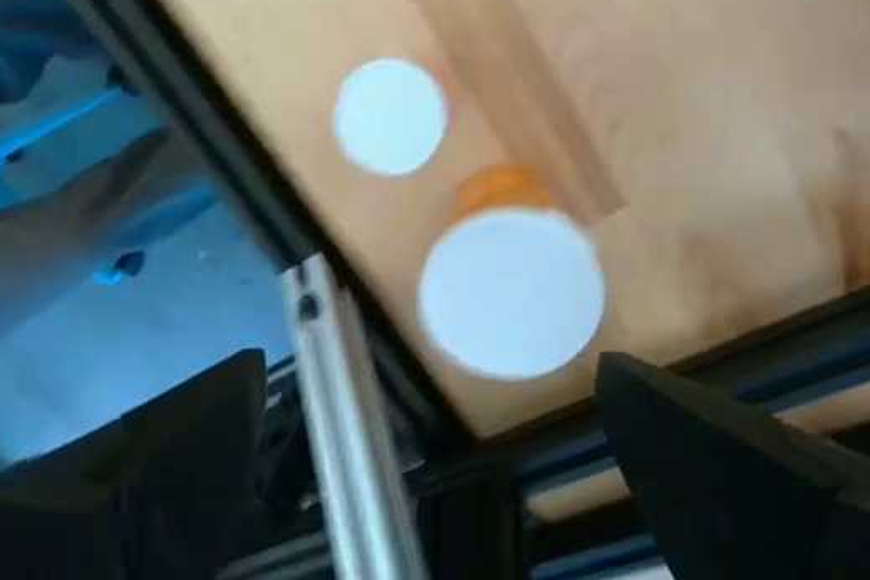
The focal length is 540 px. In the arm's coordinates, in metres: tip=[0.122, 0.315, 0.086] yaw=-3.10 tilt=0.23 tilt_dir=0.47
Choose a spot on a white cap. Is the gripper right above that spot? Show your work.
White cap: pixel (513, 284)
Spot straight below the gripper: (455, 297)
Error right in the image ≈ 0.013 m
Error up in the image ≈ 0.004 m
Image right, in the arm's axes = (cos(yaw), sin(yaw)) = (cos(-3.10), sin(-3.10)) = (-0.999, -0.042)
Image up, in the arm's axes = (-sin(yaw), cos(yaw)) = (0.042, -0.999)
Move = error right × image right + error up × image up = 0.013 × (-0.999, -0.042) + 0.004 × (0.042, -0.999) = (-0.013, -0.005) m
Target = tip + move = (0.122, 0.315) + (-0.013, -0.005) = (0.109, 0.310) m
Distance to move = √((-0.013)² + (-0.005)²) = 0.014 m
Lined up (within 0.02 m)? 0.014 < 0.02, so yes
